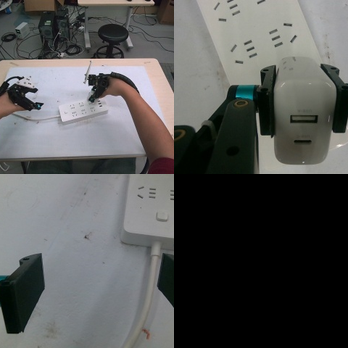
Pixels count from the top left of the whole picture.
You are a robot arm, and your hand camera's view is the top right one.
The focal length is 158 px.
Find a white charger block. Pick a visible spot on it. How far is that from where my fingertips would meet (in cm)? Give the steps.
Where the fingertips would meet: at (297, 96), depth ≈ 11.2 cm
White charger block: at (302, 105), depth ≈ 8.3 cm
Forward = object depth − fingertip depth = 8.3 − 11.2 = -2.9 cm
Right of the fingertips ≈ 0.0 cm
Down from the fingertips ≈ 0.3 cm
Total distance = √(forward² + right² + down²) = √((-2.9)² + 0.0² + 0.3²) = 2.9 cm
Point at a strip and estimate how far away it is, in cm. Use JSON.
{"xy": [247, 43], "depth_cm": 14.4}
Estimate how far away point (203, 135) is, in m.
0.066
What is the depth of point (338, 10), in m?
0.165
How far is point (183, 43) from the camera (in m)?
0.179
